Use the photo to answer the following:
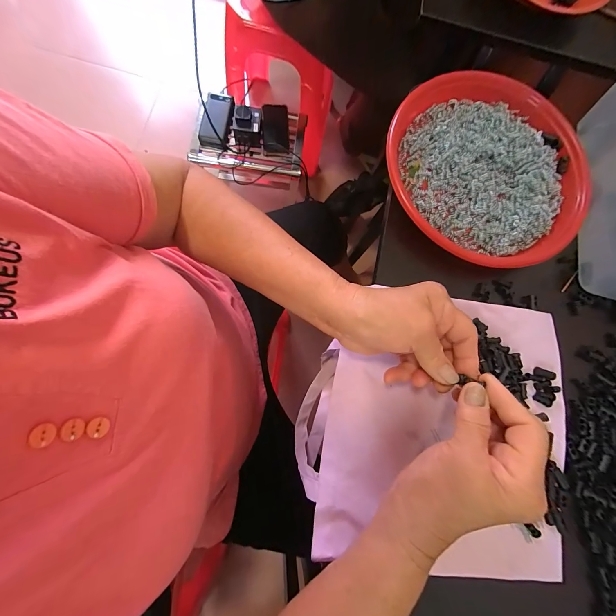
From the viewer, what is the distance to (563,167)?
34.4 centimetres

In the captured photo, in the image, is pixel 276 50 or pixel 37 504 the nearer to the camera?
pixel 37 504

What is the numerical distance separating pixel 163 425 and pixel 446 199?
36.0 cm

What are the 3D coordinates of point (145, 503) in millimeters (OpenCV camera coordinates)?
(-108, 130, 188)

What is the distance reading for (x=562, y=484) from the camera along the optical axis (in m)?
0.278

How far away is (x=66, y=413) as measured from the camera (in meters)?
0.162

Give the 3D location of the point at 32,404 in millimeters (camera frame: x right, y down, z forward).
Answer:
(-144, 50, 148)

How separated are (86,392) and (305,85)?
3.370 ft

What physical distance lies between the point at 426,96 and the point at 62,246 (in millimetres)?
395

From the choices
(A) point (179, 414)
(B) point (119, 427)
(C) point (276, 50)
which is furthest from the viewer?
(C) point (276, 50)

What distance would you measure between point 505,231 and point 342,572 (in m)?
0.367

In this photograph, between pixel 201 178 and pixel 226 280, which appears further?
pixel 226 280

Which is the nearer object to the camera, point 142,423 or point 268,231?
point 142,423

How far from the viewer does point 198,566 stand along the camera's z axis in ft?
2.243

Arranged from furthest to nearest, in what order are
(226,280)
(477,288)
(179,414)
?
(226,280) > (477,288) > (179,414)

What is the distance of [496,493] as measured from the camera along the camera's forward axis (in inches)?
6.93

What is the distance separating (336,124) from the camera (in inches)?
42.34

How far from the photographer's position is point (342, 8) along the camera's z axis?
63.0 cm

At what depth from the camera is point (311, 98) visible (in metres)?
0.924

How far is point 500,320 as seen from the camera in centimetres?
30.3

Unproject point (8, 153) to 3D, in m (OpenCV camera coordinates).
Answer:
(-0.162, -0.084, 0.153)

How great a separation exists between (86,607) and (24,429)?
108 mm

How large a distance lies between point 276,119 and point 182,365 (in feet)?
2.829
